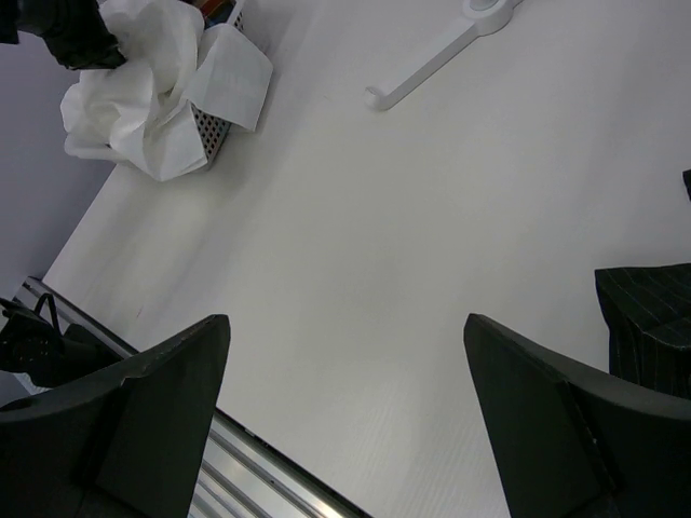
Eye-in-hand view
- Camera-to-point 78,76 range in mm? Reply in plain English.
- About 729 millimeters from the camera.
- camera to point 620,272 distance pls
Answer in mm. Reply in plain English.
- Roughly 332 millimeters from the viewpoint.
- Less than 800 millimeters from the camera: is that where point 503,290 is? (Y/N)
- Y
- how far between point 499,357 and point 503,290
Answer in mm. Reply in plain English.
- Close to 294 millimeters.
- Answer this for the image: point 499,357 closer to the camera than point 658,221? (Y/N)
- Y
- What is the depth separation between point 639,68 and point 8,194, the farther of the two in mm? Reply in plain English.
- 284 millimeters.
